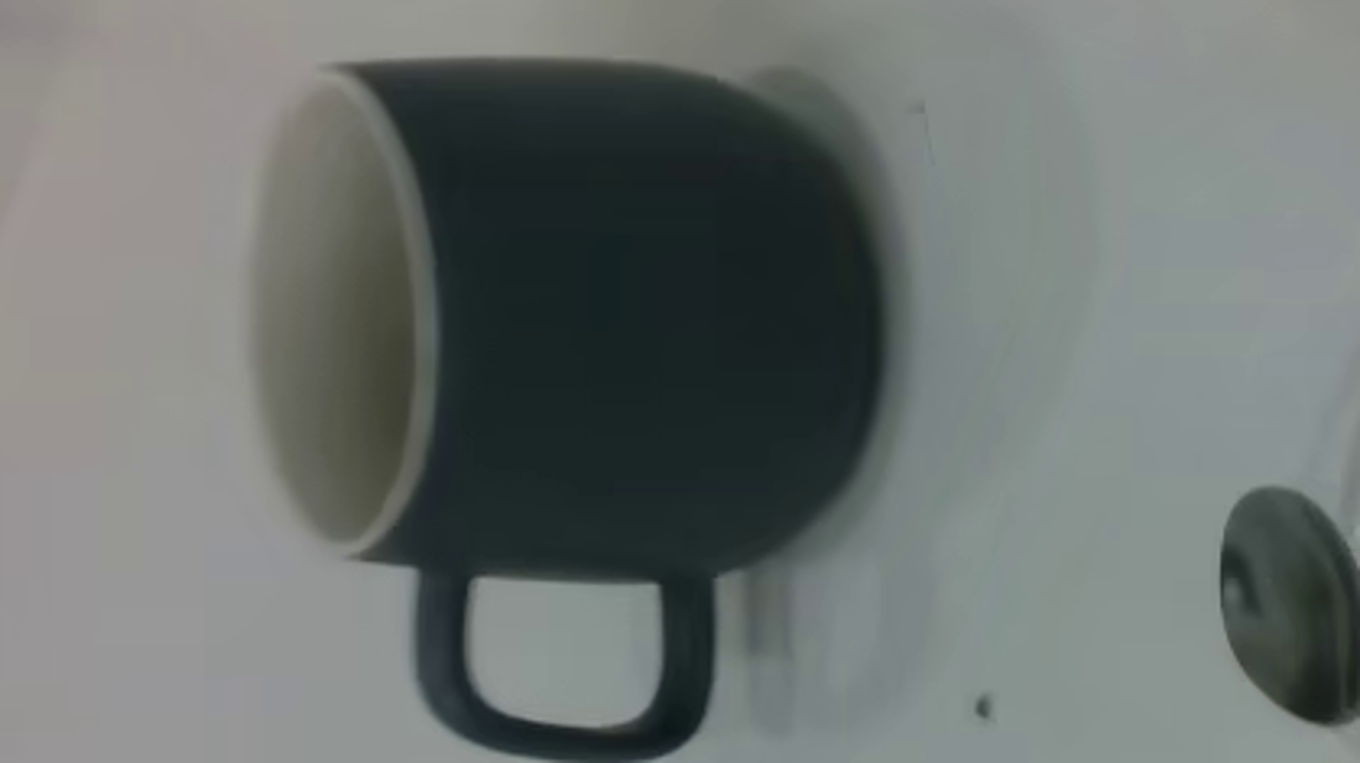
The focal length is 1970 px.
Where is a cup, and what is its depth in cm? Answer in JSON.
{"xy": [569, 297], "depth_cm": 30.3}
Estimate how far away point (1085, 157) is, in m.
0.306
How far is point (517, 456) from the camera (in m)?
0.306
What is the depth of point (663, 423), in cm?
31.9
